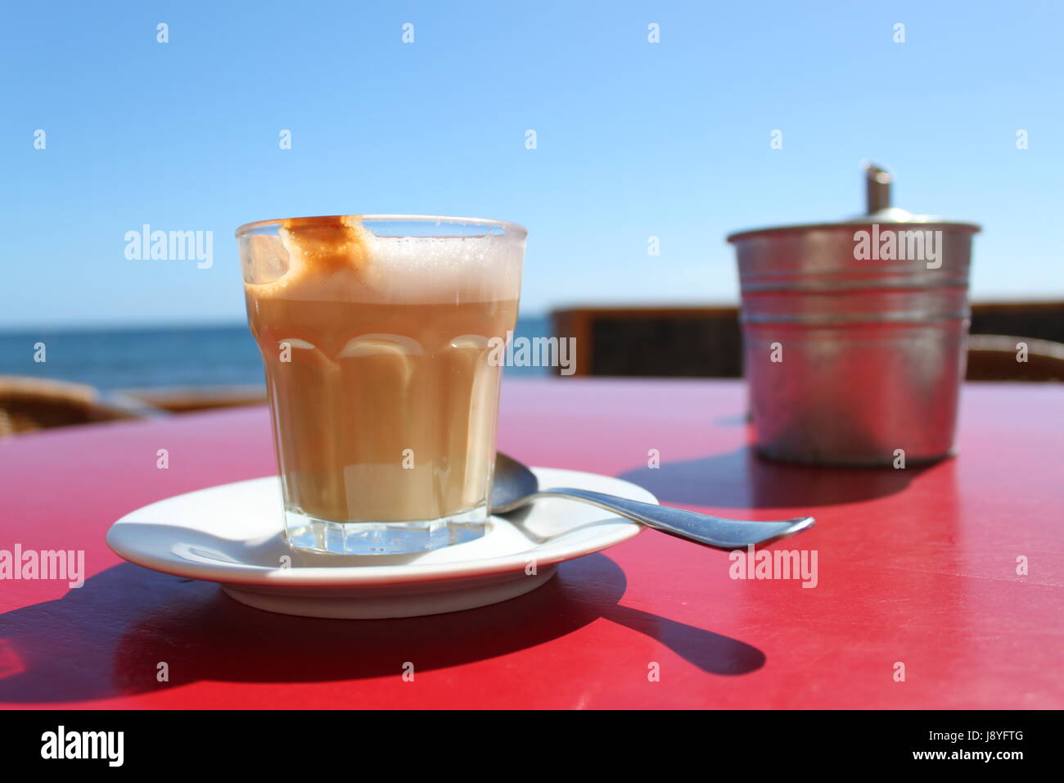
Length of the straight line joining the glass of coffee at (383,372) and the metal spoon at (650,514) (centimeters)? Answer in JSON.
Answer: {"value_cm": 9.0}
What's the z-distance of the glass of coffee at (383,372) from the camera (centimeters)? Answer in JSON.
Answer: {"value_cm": 39.8}
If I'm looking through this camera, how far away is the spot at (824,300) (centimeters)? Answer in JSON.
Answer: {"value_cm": 53.5}
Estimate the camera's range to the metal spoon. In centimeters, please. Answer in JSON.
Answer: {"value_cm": 36.2}
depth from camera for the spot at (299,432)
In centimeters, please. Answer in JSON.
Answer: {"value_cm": 40.5}
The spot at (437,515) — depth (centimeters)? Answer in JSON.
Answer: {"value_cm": 39.3}
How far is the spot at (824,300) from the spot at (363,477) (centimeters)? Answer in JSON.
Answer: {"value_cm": 22.4}
